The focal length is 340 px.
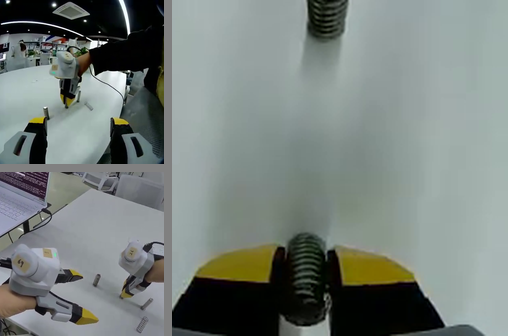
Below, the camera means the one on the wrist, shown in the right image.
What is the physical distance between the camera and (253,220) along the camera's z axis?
0.14 m

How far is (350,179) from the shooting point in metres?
0.14

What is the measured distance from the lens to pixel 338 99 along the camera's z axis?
0.469 ft

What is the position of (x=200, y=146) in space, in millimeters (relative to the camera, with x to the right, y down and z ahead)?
(-60, -8, 139)

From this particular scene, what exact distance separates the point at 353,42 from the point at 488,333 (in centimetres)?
16.2

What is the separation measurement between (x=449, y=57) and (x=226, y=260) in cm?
12.5

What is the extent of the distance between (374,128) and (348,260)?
0.06 meters

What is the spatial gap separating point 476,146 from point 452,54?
0.143 feet

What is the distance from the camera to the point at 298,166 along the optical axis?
0.470ft

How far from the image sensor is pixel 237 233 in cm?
14.3

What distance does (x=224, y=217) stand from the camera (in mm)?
142

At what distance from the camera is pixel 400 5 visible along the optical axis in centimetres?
14.3

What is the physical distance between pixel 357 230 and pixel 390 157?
1.35 inches

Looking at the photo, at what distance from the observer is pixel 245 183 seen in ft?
0.47

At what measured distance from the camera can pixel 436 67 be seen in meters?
0.15

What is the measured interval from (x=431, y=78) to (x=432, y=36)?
0.02 meters

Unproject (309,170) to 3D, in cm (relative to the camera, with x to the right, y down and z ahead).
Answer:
(-1.2, 0.1, 14.4)

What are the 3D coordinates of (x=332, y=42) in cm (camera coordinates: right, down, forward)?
(-0.3, -5.4, 14.1)
